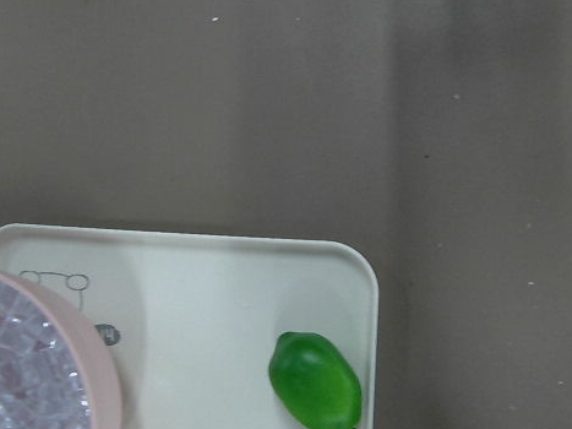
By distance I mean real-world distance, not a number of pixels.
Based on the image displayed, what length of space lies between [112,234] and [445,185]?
24.4 cm

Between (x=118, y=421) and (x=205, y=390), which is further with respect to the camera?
(x=205, y=390)

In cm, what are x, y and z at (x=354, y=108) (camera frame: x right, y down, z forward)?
(4.8, -7.3, 39.4)

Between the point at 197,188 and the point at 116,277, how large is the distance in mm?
91

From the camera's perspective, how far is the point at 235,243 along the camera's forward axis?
0.41m

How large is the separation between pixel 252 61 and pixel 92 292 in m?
0.21

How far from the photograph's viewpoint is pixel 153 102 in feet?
1.41

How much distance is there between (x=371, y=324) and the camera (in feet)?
1.23

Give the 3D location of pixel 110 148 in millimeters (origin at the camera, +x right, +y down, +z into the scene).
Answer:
(-133, -50, 435)

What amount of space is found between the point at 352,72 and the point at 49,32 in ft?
0.80

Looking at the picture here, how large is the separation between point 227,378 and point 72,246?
15.6 cm

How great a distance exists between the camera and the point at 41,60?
45.3 cm

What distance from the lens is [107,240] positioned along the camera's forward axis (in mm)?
429

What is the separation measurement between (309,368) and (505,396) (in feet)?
0.43

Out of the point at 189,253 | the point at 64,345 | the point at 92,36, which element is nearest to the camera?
the point at 64,345

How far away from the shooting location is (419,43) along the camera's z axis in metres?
0.39

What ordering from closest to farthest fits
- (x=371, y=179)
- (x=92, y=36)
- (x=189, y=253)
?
(x=371, y=179)
(x=189, y=253)
(x=92, y=36)

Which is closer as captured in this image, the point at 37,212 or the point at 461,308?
the point at 461,308

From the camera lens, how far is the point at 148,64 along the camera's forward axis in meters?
0.43

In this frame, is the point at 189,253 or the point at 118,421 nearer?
the point at 118,421

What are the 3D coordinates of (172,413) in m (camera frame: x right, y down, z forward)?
(-0.083, 0.145, 0.408)

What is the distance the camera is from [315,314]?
0.39 m

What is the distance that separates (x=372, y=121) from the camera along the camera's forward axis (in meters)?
0.39
